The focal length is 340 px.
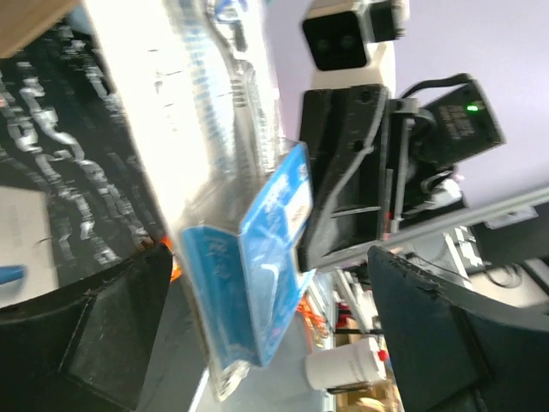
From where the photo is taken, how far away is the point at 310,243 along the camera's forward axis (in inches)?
6.63

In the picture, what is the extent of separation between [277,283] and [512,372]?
0.094 meters

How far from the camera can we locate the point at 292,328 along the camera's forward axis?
0.770 meters

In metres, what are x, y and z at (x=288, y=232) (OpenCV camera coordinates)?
(0.006, 0.011, 0.154)

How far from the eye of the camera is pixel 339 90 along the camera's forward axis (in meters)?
0.223

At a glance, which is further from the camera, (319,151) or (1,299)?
(1,299)

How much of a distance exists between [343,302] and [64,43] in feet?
4.300

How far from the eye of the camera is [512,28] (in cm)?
62.5

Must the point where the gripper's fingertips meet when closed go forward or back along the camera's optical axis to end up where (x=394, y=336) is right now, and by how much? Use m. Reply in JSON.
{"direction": "back", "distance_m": 0.032}

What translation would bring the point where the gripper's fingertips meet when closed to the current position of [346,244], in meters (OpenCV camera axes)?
(0.045, 0.002, 0.057)

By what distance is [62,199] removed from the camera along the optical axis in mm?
344

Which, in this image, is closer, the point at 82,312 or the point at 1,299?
the point at 82,312

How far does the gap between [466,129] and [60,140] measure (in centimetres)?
40.2

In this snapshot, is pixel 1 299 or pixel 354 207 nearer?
pixel 354 207

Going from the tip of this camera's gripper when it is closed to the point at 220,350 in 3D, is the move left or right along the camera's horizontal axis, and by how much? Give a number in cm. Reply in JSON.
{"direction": "left", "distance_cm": 2.0}

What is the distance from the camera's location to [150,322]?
0.400ft

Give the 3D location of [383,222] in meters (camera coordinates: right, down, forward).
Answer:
(0.070, 0.009, 0.215)

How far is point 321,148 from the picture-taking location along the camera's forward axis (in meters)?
0.211

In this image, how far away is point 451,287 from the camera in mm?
96

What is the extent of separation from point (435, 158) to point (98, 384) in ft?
0.873

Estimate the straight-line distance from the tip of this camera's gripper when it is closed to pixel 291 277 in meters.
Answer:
0.019

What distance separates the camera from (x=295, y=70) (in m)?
0.714

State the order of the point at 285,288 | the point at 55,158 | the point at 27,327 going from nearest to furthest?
the point at 27,327
the point at 285,288
the point at 55,158

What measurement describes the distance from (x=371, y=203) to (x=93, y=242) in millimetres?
302

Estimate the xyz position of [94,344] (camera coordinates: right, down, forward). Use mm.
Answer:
(-46, 34, 84)

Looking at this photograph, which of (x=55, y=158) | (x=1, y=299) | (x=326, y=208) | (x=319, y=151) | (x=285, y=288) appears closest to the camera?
(x=285, y=288)

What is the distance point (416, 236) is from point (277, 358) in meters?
0.447
